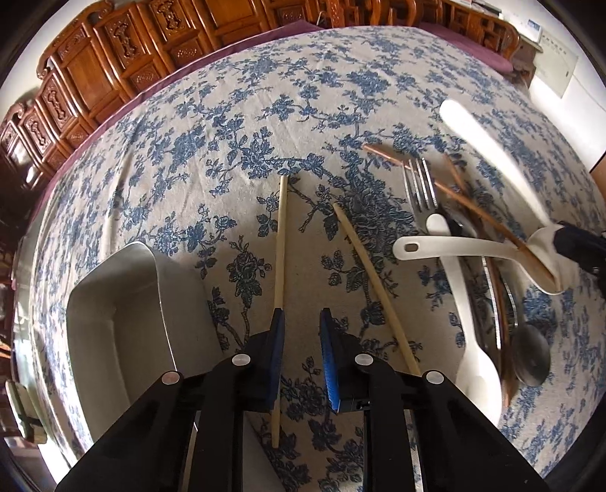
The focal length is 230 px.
Which is farther out, the point at (221,306) or the point at (411,114)? The point at (411,114)
What's the straight distance from the point at (221,389) over to the point at (444,194)? 0.188 metres
the depth at the point at (241,338)? 0.142 metres
Using depth, how far is the point at (221,306) from the point at (241,338)? 0.027 metres
how far is the point at (400,355) from the point at (214,279) in real life 0.135 metres
How much distance separates the camera from the point at (444,194)? 0.154 metres
